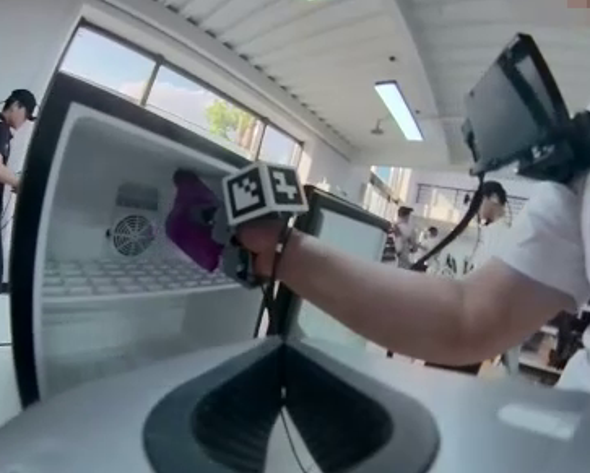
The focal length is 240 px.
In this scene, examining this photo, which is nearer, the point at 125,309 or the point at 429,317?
the point at 429,317

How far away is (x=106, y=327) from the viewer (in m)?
0.388

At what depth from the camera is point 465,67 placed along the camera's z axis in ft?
5.203

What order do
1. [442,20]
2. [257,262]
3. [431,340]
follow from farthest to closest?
[442,20]
[257,262]
[431,340]

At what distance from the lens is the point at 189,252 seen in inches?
14.27

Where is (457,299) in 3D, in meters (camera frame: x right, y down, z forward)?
(0.182, 0.072, 0.246)

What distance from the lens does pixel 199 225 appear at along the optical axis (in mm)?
361

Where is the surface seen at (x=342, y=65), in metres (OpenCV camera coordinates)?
(0.490, -1.682, 2.099)

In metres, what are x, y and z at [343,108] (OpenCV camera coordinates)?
(0.664, -1.693, 2.981)

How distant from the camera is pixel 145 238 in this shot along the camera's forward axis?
1.305ft

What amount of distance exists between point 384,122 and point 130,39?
10.329 feet

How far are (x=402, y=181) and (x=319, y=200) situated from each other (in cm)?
429.8

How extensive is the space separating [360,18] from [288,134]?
2.235 m

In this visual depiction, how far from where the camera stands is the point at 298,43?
1875 mm

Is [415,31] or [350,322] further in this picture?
[415,31]

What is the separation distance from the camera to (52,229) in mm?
277

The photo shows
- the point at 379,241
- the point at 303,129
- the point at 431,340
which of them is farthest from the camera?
the point at 303,129

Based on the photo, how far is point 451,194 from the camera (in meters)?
3.704

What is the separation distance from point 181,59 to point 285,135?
6.199 ft

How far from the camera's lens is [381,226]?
66.8cm

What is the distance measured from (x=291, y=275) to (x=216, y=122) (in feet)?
9.630

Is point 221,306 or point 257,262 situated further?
point 221,306

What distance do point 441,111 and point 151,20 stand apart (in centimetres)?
303.5
